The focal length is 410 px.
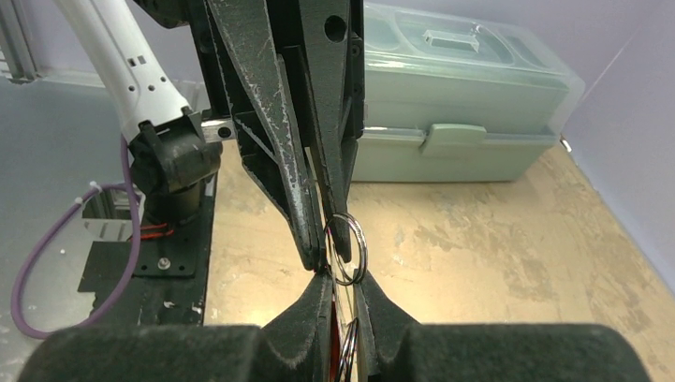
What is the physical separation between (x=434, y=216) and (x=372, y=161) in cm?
13.5

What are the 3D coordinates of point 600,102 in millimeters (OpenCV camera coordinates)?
(545, -183, 818)

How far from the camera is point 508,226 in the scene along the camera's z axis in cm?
65.6

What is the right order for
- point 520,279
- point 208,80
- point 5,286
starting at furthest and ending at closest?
1. point 520,279
2. point 5,286
3. point 208,80

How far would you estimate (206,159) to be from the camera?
446 millimetres

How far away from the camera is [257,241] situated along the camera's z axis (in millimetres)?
535

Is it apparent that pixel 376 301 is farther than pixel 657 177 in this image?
No

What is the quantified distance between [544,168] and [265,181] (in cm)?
75.6

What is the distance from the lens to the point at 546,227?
673mm

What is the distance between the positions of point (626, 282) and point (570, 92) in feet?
1.03

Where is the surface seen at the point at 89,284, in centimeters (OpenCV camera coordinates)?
(-26.7, 10.0, 44.3)

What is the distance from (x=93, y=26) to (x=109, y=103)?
0.28 meters

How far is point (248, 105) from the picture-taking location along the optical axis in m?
0.17

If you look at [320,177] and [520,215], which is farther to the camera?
[520,215]

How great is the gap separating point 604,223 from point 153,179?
0.74 meters

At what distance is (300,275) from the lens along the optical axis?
0.51 meters

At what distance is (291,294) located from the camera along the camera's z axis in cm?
49.3

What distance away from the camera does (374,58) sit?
0.50 m

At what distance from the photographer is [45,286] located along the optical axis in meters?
0.43

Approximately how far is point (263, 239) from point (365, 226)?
0.15 meters

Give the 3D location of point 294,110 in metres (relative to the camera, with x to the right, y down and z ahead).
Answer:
(-0.015, -0.029, 0.147)

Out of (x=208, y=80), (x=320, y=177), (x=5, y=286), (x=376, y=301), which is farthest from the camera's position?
(x=5, y=286)

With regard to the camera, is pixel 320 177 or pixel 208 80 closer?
pixel 320 177
